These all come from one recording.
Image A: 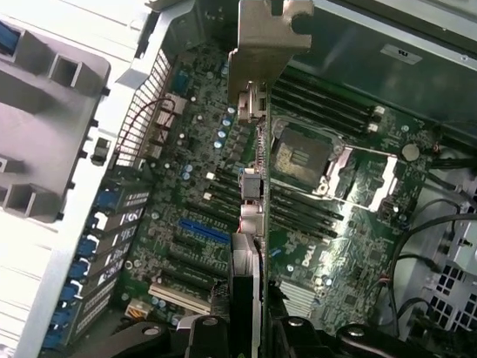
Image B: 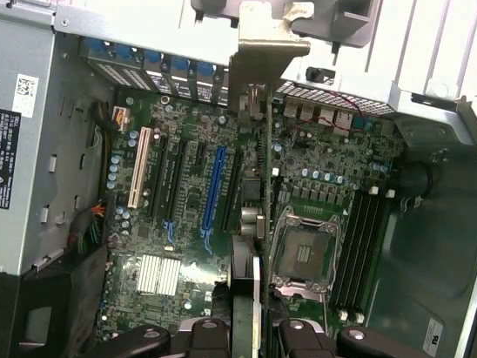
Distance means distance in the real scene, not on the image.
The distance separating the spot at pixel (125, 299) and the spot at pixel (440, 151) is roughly 35.4 cm.
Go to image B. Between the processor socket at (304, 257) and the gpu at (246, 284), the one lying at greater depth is the processor socket.
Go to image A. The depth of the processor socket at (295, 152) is 38.8 cm.
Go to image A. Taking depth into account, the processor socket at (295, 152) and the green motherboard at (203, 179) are 10.7 cm apart.
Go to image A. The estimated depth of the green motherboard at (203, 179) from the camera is 38.7 cm.
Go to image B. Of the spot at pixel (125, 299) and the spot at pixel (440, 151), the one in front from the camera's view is the spot at pixel (440, 151).
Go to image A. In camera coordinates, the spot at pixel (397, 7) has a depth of 40.9 cm.
